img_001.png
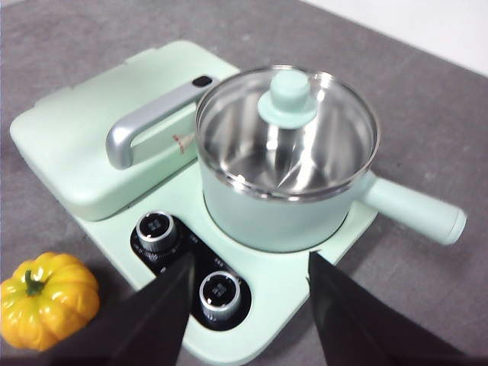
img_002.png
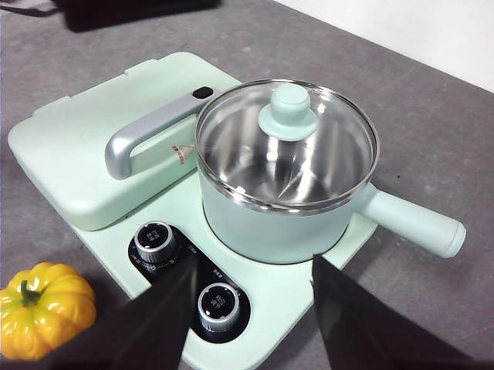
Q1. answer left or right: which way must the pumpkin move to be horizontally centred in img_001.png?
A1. right

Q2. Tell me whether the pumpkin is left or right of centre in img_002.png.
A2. left

